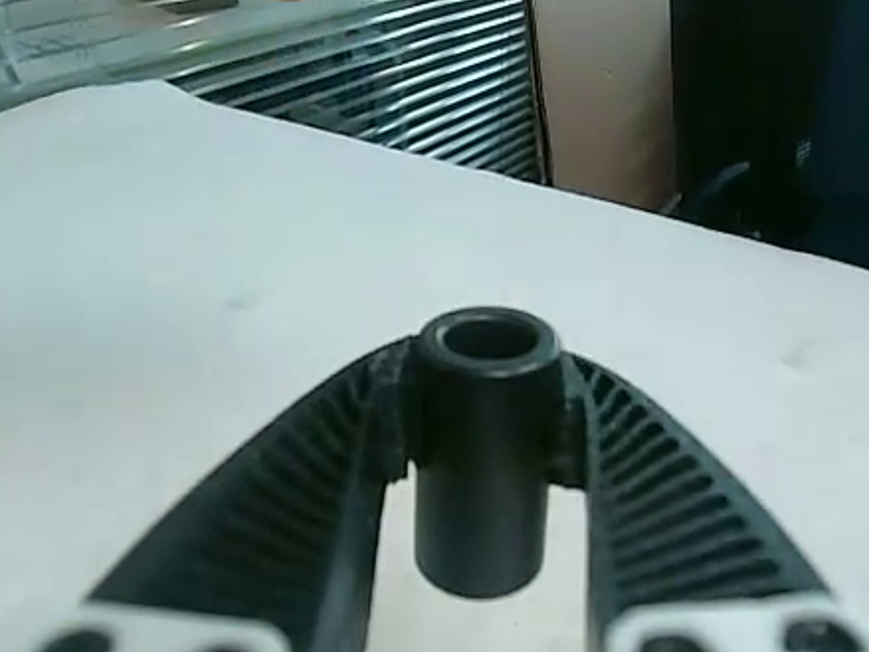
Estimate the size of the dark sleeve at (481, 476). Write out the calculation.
True span ≈ 4.3 cm
Edges: (469, 598), (499, 308)
Span in the image = √((499 − 469)² + (598 − 308)²) = 292 px
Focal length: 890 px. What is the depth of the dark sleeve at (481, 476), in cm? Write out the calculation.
Depth = focal length × true span / span in the image = 890 × 4.3 / 292 = 13.1 cm
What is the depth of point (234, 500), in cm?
9.5
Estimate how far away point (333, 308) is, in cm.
42.2
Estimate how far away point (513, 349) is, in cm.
13.0
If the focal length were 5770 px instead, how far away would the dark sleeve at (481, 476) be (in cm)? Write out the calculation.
Depth = focal length × true span / span in the image = 5770 × 4.3 / 292 = 85.0 cm
